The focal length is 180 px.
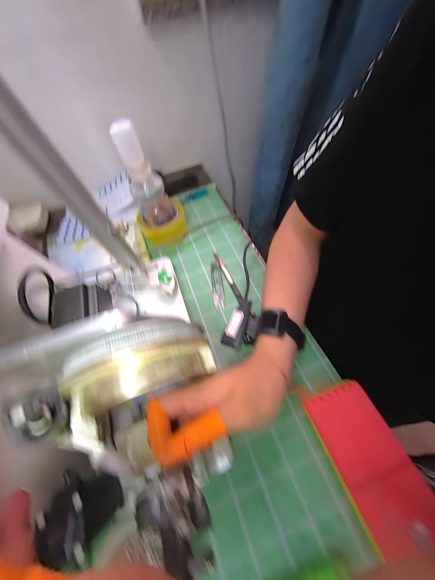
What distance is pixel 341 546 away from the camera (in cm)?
20.6

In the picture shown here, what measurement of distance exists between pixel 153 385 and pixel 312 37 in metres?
0.574

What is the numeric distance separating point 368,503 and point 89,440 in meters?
0.293

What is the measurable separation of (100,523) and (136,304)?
10.13 inches

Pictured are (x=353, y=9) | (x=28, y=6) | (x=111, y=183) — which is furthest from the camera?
(x=111, y=183)

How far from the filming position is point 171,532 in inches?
5.04

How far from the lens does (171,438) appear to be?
153 mm

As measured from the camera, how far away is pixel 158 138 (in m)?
0.494

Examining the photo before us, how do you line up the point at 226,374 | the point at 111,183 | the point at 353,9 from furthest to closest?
the point at 111,183
the point at 353,9
the point at 226,374

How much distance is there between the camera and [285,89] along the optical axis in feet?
1.263

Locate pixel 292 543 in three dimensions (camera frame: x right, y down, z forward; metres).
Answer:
(0.086, 0.292, 0.213)

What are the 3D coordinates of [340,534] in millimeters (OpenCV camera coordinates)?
(141, 279, 211)

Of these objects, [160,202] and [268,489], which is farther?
[160,202]

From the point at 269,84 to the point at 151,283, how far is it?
48.6 cm

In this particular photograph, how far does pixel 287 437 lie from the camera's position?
0.254m

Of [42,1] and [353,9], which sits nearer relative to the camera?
[42,1]

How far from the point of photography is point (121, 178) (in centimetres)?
50.1

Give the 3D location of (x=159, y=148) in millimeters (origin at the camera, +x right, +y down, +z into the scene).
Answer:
(-159, -388, 508)

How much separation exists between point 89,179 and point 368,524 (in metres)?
0.801

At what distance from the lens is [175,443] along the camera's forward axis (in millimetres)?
150

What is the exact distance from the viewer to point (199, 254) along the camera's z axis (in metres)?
0.402

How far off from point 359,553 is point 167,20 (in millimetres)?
782

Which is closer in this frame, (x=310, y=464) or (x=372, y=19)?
(x=310, y=464)
